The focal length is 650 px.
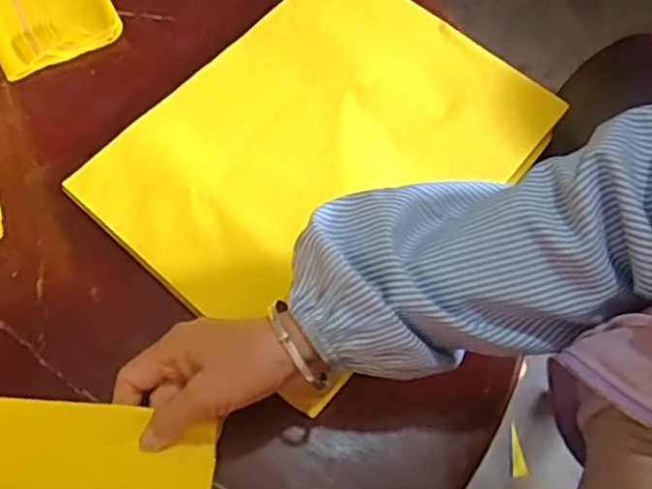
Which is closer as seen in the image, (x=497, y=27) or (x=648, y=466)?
(x=648, y=466)

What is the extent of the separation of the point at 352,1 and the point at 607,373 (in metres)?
0.42

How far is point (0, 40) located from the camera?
0.58m

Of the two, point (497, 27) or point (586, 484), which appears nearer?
point (586, 484)

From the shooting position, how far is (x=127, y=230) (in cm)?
50.5

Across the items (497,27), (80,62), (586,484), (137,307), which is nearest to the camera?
(586,484)

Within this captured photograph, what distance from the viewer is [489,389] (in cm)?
48.4

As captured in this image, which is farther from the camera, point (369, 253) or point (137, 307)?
point (137, 307)

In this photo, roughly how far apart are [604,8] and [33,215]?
140.9cm

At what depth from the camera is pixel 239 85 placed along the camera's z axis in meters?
0.57

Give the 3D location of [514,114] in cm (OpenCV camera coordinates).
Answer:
(17.1, -12.0, 58.5)

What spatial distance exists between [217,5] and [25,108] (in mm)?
211

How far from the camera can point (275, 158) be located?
553 mm

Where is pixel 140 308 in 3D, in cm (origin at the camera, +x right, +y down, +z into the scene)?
(-14.2, 4.7, 49.8)

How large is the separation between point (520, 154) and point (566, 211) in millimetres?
208

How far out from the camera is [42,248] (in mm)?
516

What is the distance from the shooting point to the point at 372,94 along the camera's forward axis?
0.57 metres

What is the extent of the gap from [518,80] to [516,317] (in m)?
0.28

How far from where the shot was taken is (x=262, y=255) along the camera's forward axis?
19.91 inches

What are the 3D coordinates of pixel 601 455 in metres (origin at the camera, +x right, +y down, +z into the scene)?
(0.145, 0.109, 0.356)

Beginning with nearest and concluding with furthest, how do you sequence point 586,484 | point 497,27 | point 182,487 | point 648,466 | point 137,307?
1. point 648,466
2. point 586,484
3. point 182,487
4. point 137,307
5. point 497,27

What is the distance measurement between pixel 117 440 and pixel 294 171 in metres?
0.25

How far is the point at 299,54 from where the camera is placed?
1.922ft
